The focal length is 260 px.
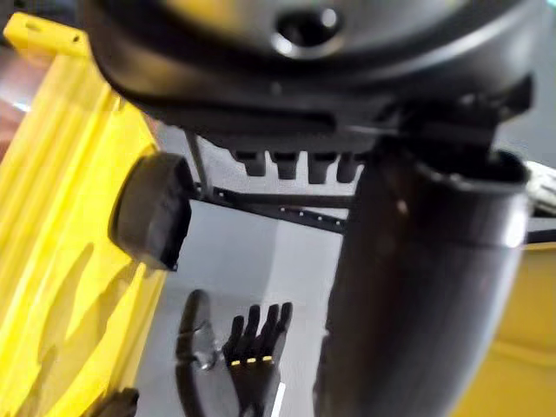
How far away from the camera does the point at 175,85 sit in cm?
4.7

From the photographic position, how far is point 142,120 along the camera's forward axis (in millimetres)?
290

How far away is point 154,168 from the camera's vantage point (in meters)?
0.300

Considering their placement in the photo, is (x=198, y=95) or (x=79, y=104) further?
(x=79, y=104)

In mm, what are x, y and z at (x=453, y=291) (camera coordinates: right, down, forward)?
(31, 13, 50)

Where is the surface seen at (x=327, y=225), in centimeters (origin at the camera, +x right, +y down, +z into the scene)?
(10.9, 0.5, 75.6)

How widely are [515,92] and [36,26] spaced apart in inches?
12.52

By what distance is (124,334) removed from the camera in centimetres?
42.8

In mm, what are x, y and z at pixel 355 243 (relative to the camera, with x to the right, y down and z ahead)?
(16, 5, 65)

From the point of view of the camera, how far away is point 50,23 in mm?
202

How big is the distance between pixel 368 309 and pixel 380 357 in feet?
0.039

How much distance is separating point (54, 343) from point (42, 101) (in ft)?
0.658

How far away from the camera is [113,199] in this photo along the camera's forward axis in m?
0.272

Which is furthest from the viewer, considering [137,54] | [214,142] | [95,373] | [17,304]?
[95,373]

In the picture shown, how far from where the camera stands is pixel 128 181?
0.290m

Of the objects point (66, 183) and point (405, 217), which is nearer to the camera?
point (405, 217)

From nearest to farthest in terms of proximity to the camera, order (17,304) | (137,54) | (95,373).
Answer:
(137,54), (17,304), (95,373)

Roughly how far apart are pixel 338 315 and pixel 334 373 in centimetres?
2.0

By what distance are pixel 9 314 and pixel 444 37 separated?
0.266m

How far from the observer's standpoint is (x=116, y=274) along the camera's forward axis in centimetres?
33.9

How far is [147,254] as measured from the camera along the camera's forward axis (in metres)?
0.300

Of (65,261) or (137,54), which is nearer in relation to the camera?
(137,54)

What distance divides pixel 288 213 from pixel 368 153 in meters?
0.681
